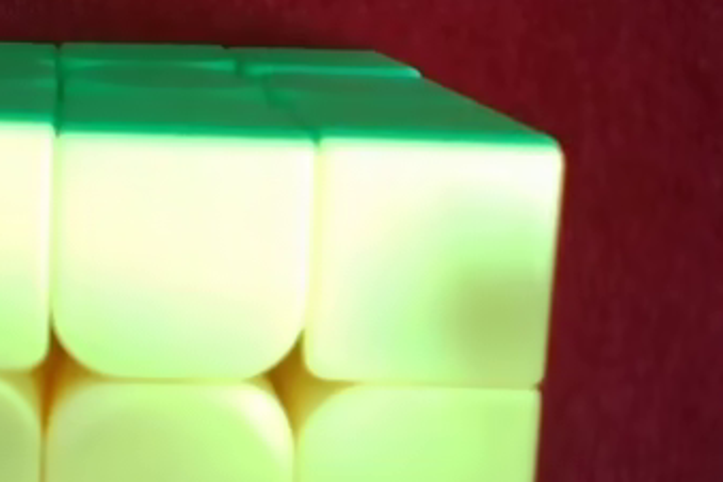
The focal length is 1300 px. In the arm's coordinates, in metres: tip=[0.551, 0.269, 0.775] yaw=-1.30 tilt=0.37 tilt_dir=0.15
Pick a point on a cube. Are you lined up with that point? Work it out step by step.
Cube: pixel (169, 352)
Spot straight below the gripper: (214, 422)
Offset right in the picture ≈ -0.004 m
Offset up in the picture ≈ 0.011 m
Picture right, in the arm's axes = (cos(yaw), sin(yaw)) = (cos(-1.30), sin(-1.30)) = (0.267, -0.964)
Picture up, in the arm's axes = (-sin(yaw), cos(yaw)) = (0.964, 0.267)
Move = offset right × picture right + offset up × picture up = -0.004 × (0.267, -0.964) + 0.011 × (0.964, 0.267) = (0.010, 0.007) m
Goal = tip + move = (0.551, 0.269) + (0.010, 0.007) = (0.561, 0.276) m
Length of the move = √(0.010² + 0.007²) = 0.012 m
Lined up (within 0.02 m)? 0.012 < 0.02, so yes
